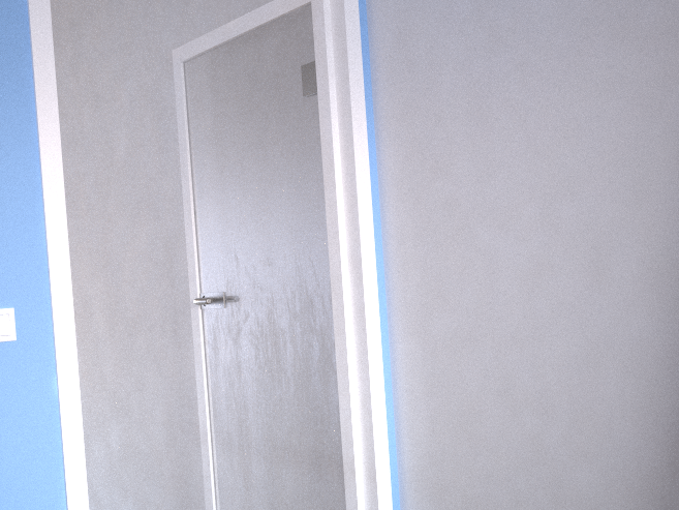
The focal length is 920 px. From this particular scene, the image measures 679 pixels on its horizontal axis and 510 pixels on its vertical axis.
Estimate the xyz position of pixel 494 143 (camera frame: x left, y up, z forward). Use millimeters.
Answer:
(-409, 294, 2484)

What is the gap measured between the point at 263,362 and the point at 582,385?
128cm

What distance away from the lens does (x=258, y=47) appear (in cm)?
316

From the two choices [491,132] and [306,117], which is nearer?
[491,132]

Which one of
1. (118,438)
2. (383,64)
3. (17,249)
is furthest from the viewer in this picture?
(118,438)

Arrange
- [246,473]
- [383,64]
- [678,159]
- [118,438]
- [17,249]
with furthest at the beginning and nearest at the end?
[118,438] → [246,473] → [383,64] → [17,249] → [678,159]

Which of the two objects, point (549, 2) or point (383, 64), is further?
point (383, 64)

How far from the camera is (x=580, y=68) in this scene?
2.25 m

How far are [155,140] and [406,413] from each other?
1.98m

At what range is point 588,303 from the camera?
2.25m

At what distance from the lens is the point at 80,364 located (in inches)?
201

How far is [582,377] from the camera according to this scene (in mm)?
2276

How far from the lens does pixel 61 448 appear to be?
87.9 inches

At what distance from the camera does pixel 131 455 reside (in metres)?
4.58

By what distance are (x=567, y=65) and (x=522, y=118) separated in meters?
0.18

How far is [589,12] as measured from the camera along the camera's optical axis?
2.23 metres

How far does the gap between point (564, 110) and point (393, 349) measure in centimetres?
93

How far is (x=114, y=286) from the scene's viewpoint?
15.2ft

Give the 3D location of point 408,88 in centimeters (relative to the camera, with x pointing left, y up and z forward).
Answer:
(-20, 49, 275)

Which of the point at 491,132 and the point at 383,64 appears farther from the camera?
the point at 383,64

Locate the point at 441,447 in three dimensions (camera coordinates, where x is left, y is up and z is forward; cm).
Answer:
(-30, -57, 269)

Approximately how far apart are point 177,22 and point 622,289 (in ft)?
8.09

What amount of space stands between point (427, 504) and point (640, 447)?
2.64 feet
